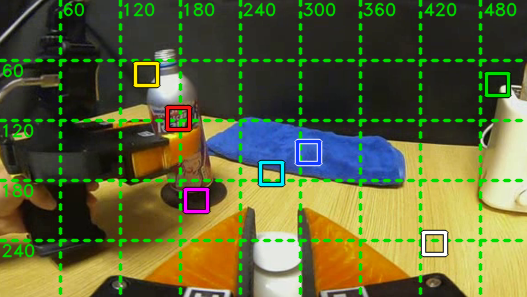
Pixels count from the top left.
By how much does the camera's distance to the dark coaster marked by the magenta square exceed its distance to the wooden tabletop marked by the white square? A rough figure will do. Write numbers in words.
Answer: one hundred six millimetres
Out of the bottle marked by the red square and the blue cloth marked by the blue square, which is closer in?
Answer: the bottle
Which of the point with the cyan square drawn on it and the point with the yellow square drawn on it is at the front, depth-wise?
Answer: the point with the cyan square drawn on it
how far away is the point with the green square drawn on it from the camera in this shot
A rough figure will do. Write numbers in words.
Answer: three hundred fifty-nine millimetres
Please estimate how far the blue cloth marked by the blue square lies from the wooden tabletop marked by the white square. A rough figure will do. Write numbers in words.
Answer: two hundred fifty-four millimetres
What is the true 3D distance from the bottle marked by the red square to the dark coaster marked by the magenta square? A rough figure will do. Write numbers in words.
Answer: one hundred thirty-seven millimetres
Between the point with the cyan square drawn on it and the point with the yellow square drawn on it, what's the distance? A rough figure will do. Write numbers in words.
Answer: five hundred forty-five millimetres
